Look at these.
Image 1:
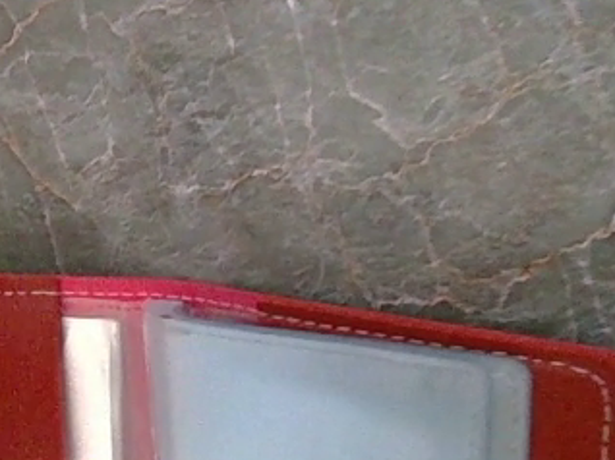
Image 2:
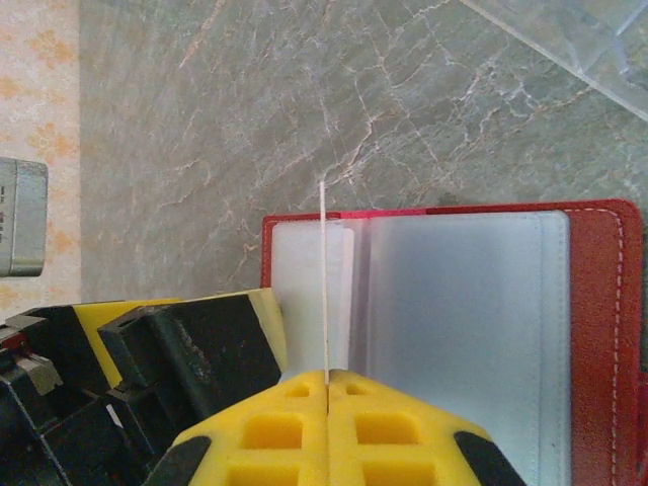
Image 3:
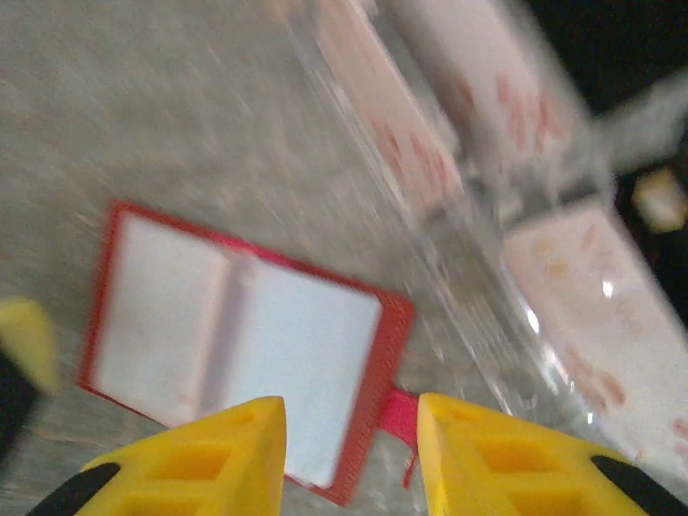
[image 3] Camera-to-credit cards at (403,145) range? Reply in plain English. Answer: The depth of the credit cards at (403,145) is 15.2 cm.
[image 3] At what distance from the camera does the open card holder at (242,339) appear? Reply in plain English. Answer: The open card holder at (242,339) lies at roughly 20.6 cm from the camera.
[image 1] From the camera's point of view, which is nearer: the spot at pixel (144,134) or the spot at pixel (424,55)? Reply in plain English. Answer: Looking at the spot at pixel (144,134) and the spot at pixel (424,55), what sits nearer the lens is the spot at pixel (424,55).
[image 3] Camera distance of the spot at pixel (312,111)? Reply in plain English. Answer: Seen from the camera, the spot at pixel (312,111) lies at a depth of 18.7 cm.
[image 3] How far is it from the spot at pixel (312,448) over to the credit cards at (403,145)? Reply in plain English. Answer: A string stretched from the spot at pixel (312,448) to the credit cards at (403,145) would measure 14.8 cm.
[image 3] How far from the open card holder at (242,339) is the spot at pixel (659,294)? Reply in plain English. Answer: distance from the spot at pixel (659,294) to the open card holder at (242,339) is roughly 16.8 cm
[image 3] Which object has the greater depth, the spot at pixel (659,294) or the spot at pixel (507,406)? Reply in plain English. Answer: Measured from the camera, the farther of the spot at pixel (659,294) and the spot at pixel (507,406) is the spot at pixel (507,406).
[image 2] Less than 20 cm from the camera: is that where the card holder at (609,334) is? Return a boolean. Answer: true
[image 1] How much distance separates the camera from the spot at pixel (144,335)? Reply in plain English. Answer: The spot at pixel (144,335) appears at a camera distance of 12.8 cm.
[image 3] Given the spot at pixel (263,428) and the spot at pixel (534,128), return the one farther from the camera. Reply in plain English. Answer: Checking the spot at pixel (263,428) against the spot at pixel (534,128), the farther from the camera turns out to be the spot at pixel (534,128).
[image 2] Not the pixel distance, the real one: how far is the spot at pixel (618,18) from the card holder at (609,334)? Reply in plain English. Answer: The spot at pixel (618,18) and the card holder at (609,334) are 7.8 cm apart.
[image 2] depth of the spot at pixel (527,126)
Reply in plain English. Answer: Looking through the camera, the spot at pixel (527,126) is about 11.3 cm away.
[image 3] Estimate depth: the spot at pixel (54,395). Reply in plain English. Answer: The spot at pixel (54,395) is at a depth of 24.0 cm.
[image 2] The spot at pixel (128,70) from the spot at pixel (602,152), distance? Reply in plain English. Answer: The distance separating the spot at pixel (128,70) and the spot at pixel (602,152) is roughly 42.9 cm.
